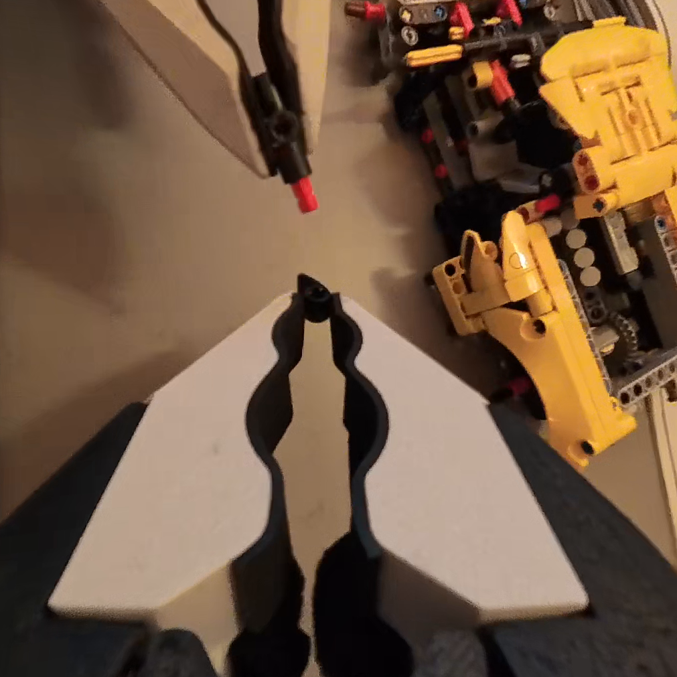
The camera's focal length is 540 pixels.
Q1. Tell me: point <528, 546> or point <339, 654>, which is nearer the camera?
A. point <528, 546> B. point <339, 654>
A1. A

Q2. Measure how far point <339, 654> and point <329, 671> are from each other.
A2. 0.6 cm.

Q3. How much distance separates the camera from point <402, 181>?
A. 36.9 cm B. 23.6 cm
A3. B

